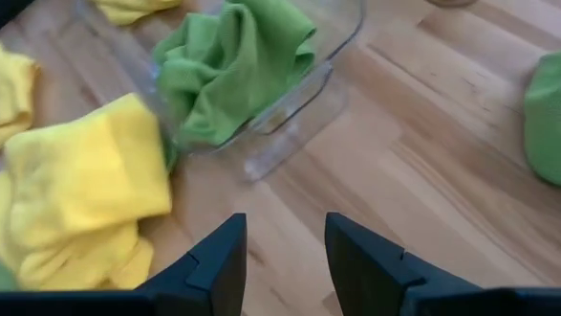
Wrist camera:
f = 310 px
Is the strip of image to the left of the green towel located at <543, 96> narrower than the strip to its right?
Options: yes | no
no
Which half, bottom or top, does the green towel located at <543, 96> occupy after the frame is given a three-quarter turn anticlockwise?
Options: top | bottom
bottom
